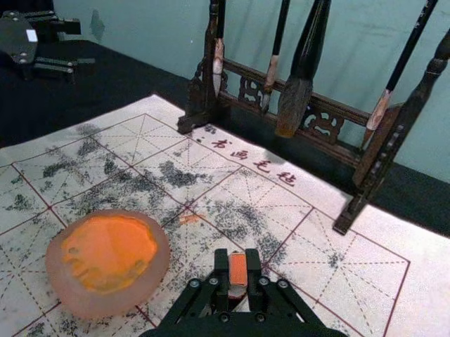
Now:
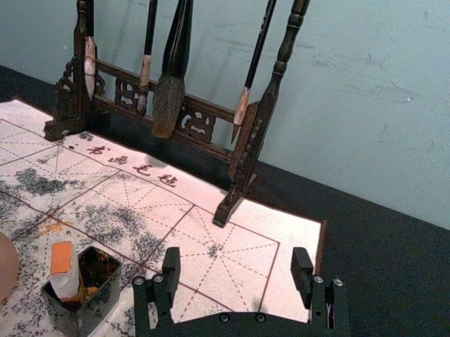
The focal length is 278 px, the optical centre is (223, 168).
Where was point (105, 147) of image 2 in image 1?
[227, 141]
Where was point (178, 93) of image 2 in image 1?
[306, 95]
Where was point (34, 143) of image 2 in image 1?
[170, 136]
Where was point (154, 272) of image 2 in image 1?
[276, 274]
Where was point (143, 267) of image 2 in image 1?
[266, 267]
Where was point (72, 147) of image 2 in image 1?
[199, 140]
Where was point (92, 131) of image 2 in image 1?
[215, 124]
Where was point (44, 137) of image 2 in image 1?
[177, 130]
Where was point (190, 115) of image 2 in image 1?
[316, 115]
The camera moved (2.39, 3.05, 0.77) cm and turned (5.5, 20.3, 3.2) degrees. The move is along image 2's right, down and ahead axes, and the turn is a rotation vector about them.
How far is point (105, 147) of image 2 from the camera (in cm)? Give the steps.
Same point in image 1: (227, 141)
Lens distortion: small
With the camera's turn undone = (227, 141) rotated by (-5.5, -20.3, -3.2) degrees = (124, 170)
Disparity in y = 170 - 147 = 23 px
Pixels from centre = 170 - 168 = 2 px
Depth = (focal length * move down - pixels from centre * move ahead) / disparity = (278 * 3.05 - 2 * 0.77) / 23 = (847.9 - 1.54) / 23 = 846.36 / 23 = 36.8 cm
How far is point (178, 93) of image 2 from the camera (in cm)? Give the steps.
Same point in image 1: (306, 95)
Lens distortion: small
With the camera's turn undone = (306, 95) rotated by (-5.5, -20.3, -3.2) degrees = (201, 124)
Disparity in y = 124 - 93 = 31 px
Pixels from centre = 124 - 168 = -44 px
Depth = (focal length * move down - pixels from centre * move ahead) / disparity = (278 * 3.05 - (-44) * 0.77) / 31 = (847.9 - (-33.88)) / 31 = 881.78 / 31 = 28.4 cm
